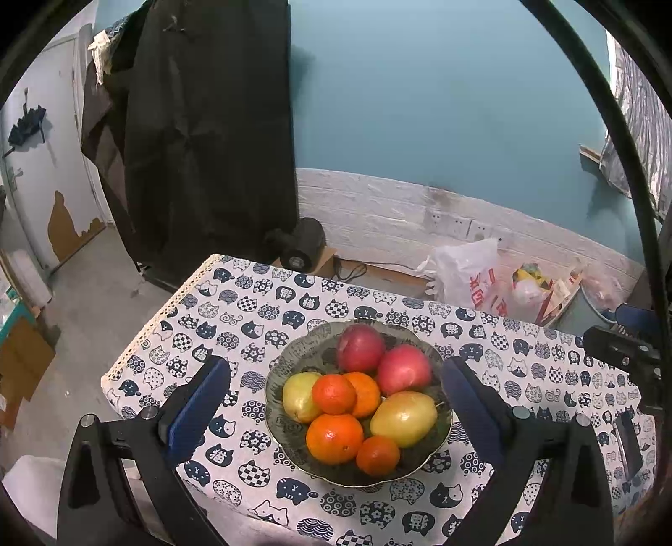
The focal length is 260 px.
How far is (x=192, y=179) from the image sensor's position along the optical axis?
0.510m

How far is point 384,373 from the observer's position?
310mm

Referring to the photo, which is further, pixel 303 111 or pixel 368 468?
pixel 303 111

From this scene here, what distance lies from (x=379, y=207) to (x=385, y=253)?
0.195m

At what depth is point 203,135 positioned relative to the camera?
47.3cm

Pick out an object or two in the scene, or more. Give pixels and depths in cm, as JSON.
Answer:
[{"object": "green patterned bowl", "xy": [294, 353], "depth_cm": 37.3}, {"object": "cat-print tablecloth", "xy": [252, 302], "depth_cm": 47.5}]

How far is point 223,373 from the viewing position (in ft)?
0.323

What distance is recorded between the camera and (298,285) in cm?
49.0

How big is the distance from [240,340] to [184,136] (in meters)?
0.462

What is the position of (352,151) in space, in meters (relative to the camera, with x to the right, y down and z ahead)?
(0.061, -0.458, 0.809)

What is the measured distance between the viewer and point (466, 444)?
0.250 m

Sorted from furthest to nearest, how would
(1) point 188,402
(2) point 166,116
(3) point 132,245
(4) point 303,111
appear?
(3) point 132,245 → (4) point 303,111 → (2) point 166,116 → (1) point 188,402

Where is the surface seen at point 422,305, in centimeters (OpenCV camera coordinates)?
(15.5, 3.9, 43.8)

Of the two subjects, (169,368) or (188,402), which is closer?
(188,402)

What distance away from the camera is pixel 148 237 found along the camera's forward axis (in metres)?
0.642

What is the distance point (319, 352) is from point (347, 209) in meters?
0.682

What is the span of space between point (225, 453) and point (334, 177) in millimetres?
889

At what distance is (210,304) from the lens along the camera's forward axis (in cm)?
46.3
